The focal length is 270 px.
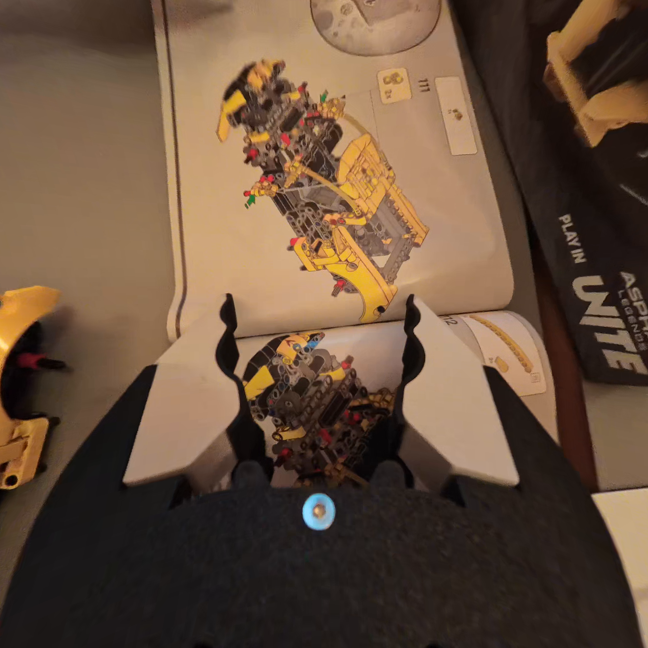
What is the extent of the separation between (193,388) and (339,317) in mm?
94

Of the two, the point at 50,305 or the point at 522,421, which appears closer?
the point at 522,421

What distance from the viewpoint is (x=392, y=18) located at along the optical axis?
192 millimetres

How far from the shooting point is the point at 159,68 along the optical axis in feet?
0.594

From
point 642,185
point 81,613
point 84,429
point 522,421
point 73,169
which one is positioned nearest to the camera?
point 81,613

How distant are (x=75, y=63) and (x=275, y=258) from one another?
190 millimetres

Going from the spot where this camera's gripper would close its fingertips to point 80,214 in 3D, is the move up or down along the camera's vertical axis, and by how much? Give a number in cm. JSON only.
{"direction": "up", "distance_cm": 5.1}

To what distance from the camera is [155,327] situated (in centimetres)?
15.9

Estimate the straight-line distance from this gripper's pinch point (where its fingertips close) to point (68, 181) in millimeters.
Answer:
174

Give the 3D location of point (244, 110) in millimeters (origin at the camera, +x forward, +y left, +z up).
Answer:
(177, 52, 139)

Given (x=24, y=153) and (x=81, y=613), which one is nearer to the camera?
(x=81, y=613)

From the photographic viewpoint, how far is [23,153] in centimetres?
16.8

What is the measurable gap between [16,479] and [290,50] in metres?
0.297

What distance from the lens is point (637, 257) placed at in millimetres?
132

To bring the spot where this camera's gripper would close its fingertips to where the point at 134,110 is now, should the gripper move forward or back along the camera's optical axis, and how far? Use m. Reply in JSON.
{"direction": "forward", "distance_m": 0.025}

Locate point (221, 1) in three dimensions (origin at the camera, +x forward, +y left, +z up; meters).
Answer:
(0.190, 0.072, 0.226)

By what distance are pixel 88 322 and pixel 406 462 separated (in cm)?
18.3

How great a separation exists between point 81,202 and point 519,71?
279mm

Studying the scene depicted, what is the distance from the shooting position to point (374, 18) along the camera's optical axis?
0.192 meters

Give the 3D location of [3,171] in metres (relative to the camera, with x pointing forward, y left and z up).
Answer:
(0.166, 0.195, 0.093)

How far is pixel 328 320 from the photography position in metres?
0.158

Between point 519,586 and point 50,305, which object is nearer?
point 519,586

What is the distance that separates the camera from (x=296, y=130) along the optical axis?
17.6cm

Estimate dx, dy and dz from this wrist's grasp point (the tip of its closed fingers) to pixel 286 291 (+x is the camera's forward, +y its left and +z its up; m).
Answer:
(0.006, 0.021, 0.004)

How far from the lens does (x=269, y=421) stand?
133 mm

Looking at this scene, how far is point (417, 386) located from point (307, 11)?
267mm

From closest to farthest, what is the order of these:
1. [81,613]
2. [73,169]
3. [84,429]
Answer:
1. [81,613]
2. [84,429]
3. [73,169]
